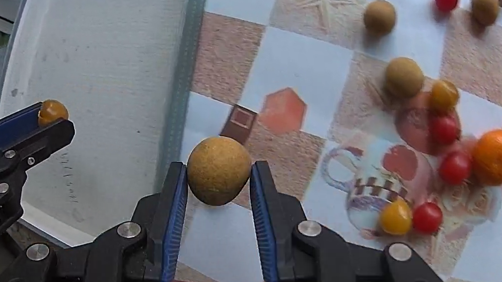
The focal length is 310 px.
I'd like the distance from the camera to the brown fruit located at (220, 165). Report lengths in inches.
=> The depth is 4.2 in.
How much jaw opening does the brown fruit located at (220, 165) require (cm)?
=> 2.3 cm, roughly.
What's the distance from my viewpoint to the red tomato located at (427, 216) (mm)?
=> Roughly 144 mm.
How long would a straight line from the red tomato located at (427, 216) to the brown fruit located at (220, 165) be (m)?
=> Approximately 0.142 m.
